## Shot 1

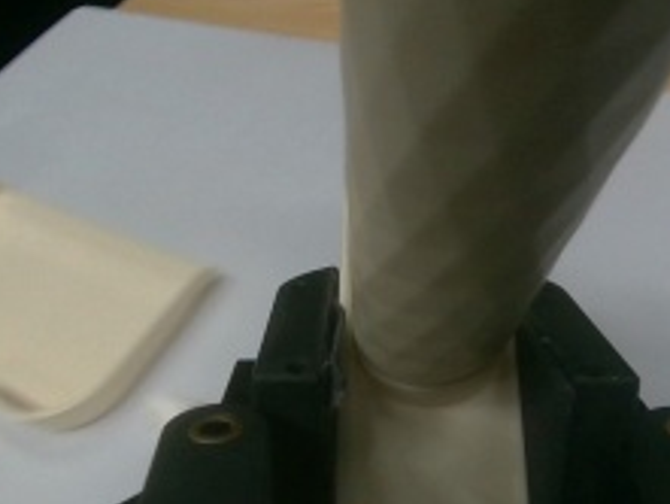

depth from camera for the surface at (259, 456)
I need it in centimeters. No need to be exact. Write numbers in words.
seven centimetres
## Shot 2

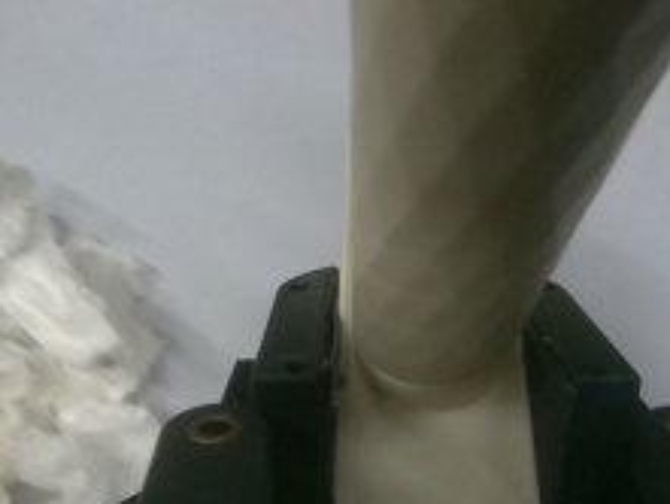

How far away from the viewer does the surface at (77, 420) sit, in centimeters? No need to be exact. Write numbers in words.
eighteen centimetres
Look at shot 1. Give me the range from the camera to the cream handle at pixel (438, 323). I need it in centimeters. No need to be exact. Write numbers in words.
seven centimetres
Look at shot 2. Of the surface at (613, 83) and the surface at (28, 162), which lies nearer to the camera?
the surface at (613, 83)
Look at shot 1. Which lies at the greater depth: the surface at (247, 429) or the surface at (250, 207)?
the surface at (250, 207)
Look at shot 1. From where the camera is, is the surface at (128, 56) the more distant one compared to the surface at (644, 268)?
yes
